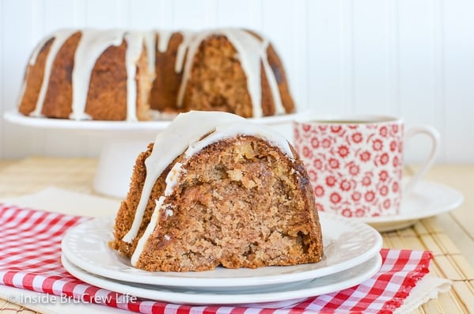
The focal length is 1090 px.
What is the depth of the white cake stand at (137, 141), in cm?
100.6
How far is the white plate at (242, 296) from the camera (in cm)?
59.2
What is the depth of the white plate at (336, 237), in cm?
62.2
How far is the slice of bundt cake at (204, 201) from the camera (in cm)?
63.7
